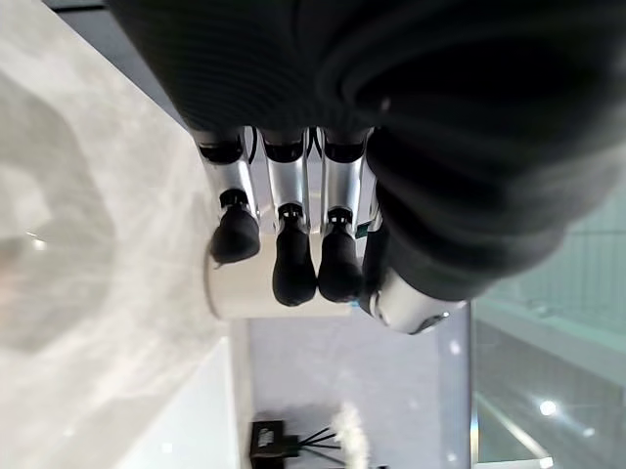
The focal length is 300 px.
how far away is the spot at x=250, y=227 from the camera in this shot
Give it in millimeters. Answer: Looks like 128 millimeters.
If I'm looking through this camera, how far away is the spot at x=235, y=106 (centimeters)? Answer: 7.6 centimeters.
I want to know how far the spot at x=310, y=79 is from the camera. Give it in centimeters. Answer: The camera is 6.3 centimeters from the spot at x=310, y=79.
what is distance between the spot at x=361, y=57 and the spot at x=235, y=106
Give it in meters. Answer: They're about 0.036 meters apart.
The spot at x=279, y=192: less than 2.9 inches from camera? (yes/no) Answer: No
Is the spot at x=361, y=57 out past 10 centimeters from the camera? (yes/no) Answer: No
